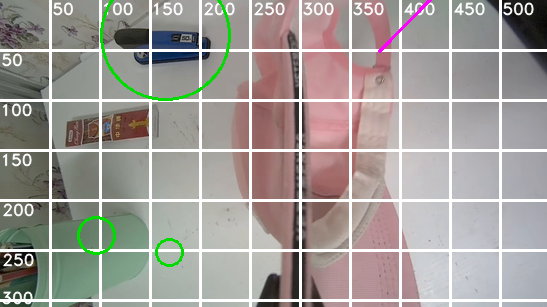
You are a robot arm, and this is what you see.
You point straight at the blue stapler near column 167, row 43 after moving 20.7 centimeters to the left and 5.1 centimeters up.
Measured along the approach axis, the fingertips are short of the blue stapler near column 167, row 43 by 37.5 centimeters.
